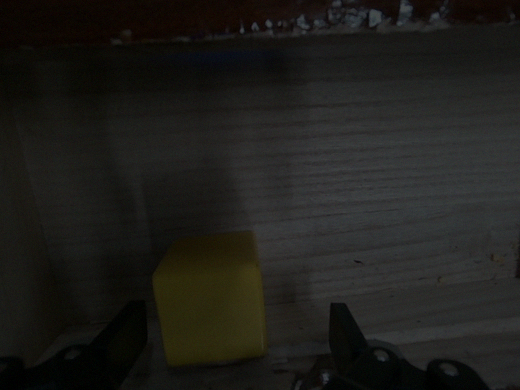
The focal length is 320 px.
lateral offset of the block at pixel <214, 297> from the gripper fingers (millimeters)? Probably 11mm to the left.
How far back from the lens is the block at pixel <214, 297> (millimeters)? It's roughly 144mm from the lens.
